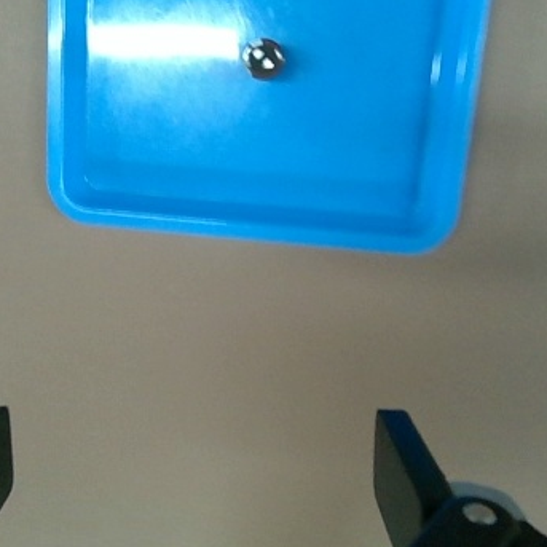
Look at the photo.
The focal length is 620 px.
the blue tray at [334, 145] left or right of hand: Right
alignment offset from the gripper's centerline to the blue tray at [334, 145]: 9 cm to the right, 8 cm up
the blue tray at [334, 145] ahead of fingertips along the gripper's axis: 36 cm
